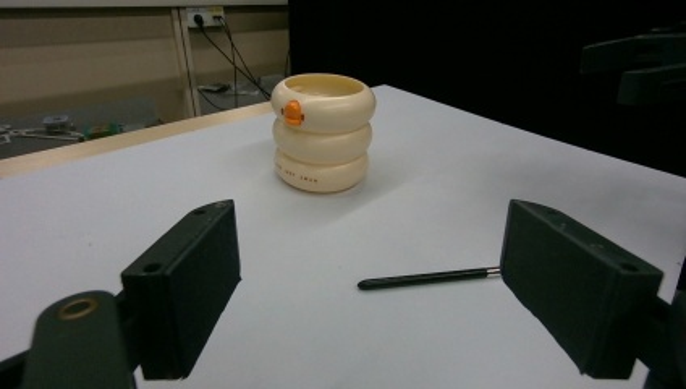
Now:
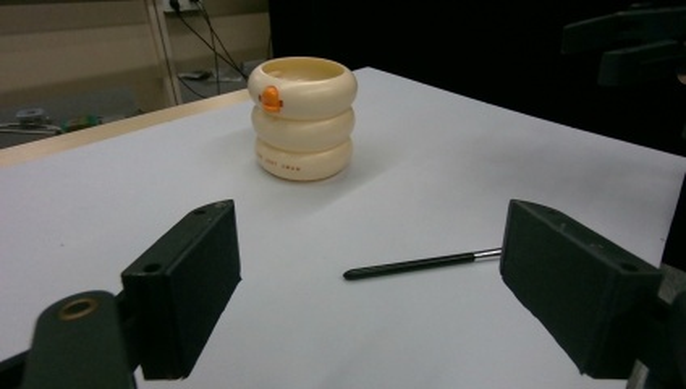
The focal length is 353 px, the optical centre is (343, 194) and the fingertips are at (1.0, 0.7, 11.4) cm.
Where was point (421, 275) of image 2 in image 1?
[433, 289]
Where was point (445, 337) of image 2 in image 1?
[456, 350]
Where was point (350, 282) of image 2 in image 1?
[361, 293]
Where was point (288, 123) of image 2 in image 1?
[308, 136]
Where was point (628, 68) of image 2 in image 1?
[648, 88]
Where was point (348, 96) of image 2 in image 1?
[367, 112]
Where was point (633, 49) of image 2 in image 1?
[654, 69]
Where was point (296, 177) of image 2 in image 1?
[314, 189]
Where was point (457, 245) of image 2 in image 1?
[469, 260]
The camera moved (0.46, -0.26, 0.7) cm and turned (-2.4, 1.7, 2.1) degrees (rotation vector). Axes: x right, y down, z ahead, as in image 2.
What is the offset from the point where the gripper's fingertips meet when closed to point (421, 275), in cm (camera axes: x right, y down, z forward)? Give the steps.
Match in image 1: (433, 289)
Lens distortion: small
Without the rotation = (433, 289) rotated by (2.4, -1.7, -2.1) degrees = (424, 270)
Parallax in y = 270 - 275 = -5 px, too small to triangulate
Estimated depth ≈ 25.8 cm
Right of the camera = (x - centre x) × depth / focal length = (421 - 343) × 25.8 / 353 = 5.7 cm
Down from the camera = (y - centre y) × depth / focal length = (275 - 194) × 25.8 / 353 = 5.9 cm
From the fingertips = (right, down, depth) - fingertips = (5.7, 5.9, 25.8) - (1.0, 0.7, 11.4) = (4.7, 5.2, 14.4) cm
Between the fingers? no
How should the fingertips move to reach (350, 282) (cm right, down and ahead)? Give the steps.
Match in image 1: (361, 293)
Lens distortion: small
Without the rotation = (361, 293) rotated by (2.4, -1.7, -2.1) degrees = (354, 277)
Parallax in y = 277 - 282 = -5 px, too small to triangulate
Estimated depth ≈ 24.8 cm
Right of the camera = (x - centre x) × depth / focal length = (350 - 343) × 24.8 / 353 = 0.5 cm
Down from the camera = (y - centre y) × depth / focal length = (282 - 194) × 24.8 / 353 = 6.2 cm
From the fingertips = (right, down, depth) - fingertips = (0.5, 6.2, 24.8) - (1.0, 0.7, 11.4) = (-0.5, 5.5, 13.4) cm
Between the fingers? no
